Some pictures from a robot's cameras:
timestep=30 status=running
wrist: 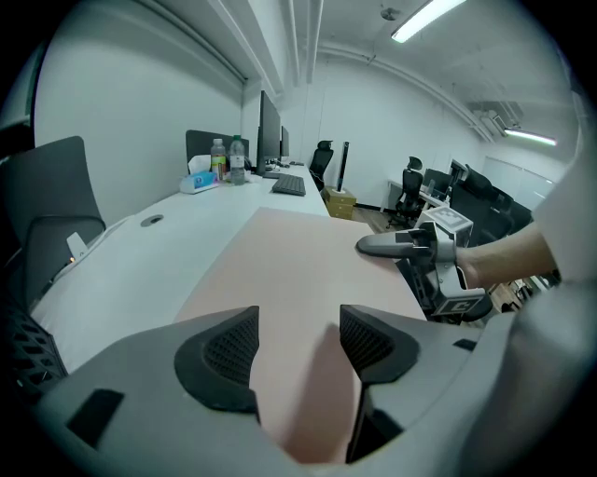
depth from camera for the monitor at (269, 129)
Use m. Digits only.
0.62

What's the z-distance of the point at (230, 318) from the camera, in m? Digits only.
0.07

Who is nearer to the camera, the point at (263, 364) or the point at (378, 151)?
point at (263, 364)

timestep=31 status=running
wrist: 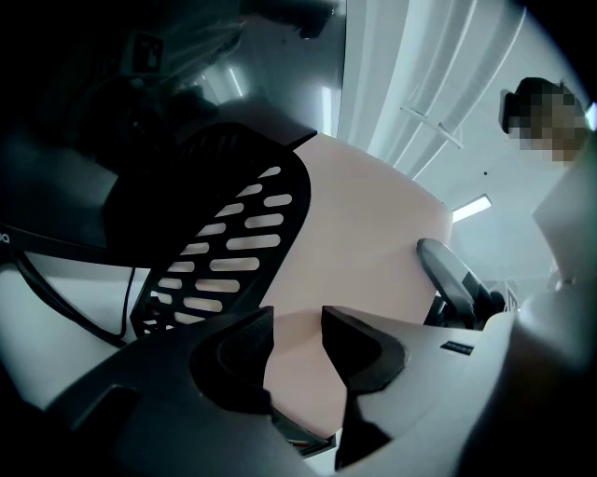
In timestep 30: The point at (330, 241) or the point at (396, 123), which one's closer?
point at (330, 241)

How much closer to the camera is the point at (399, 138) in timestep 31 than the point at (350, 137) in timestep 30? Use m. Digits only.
1.41

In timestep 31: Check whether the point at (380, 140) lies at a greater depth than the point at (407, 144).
Yes.

